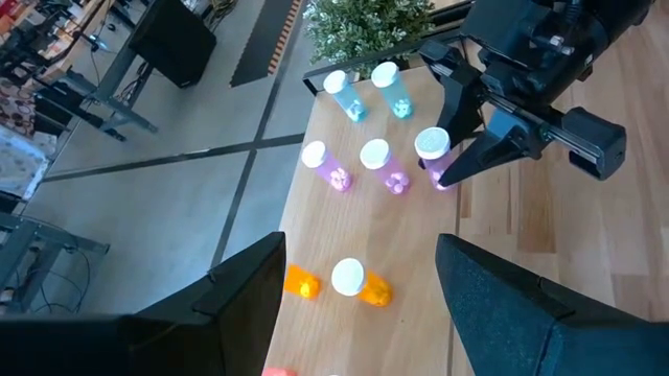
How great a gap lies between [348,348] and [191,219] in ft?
7.097

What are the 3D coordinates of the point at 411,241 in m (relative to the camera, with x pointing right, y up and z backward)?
(0.066, -0.045, -0.299)

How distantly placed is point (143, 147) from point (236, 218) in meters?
1.695

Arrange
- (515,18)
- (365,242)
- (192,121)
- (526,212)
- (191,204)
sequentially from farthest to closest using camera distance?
(192,121)
(191,204)
(526,212)
(365,242)
(515,18)

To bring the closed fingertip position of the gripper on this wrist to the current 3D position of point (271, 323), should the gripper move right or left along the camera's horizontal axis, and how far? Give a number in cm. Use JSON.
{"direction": "left", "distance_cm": 2.7}

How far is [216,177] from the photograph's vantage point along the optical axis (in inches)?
90.97

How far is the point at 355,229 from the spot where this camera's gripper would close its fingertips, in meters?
0.226

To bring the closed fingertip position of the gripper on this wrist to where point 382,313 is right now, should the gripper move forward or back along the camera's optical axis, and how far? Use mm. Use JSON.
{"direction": "forward", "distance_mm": 173}

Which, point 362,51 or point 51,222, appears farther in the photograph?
point 51,222

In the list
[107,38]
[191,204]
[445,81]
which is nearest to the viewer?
[445,81]

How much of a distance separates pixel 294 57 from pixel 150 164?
5.061ft

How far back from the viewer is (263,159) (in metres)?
2.142

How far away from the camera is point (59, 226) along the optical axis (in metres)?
3.130

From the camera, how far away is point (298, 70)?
8.017ft

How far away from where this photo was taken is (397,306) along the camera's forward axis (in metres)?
0.279

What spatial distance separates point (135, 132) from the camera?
130.68 inches

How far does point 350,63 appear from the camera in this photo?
464mm

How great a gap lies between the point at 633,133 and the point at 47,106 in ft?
15.546

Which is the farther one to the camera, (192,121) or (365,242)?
(192,121)

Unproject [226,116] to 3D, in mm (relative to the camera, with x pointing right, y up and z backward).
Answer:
(-866, 586, -2653)

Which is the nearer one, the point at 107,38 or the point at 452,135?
the point at 452,135

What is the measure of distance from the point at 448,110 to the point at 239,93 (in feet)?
8.802

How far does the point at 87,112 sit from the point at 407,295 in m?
3.952

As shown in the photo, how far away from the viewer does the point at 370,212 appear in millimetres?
335

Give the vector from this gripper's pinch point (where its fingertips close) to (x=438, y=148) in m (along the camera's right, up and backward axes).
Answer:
(0.066, 0.051, -0.145)

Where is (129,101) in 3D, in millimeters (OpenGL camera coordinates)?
(-1907, 820, -3084)

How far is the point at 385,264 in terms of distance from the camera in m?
0.302
